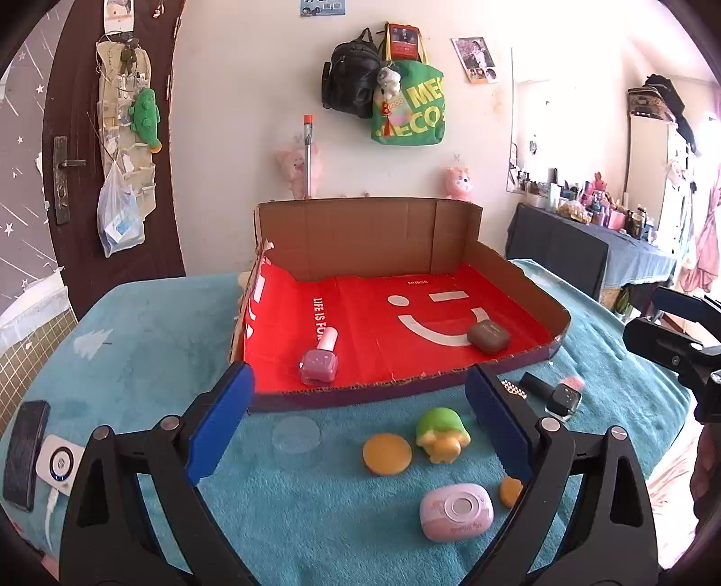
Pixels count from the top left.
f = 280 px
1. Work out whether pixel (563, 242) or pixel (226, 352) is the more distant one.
pixel (563, 242)
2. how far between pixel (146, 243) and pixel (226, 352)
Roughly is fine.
1006mm
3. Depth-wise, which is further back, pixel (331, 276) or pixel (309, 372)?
pixel (331, 276)
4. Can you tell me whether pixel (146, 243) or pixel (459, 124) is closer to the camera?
pixel (146, 243)
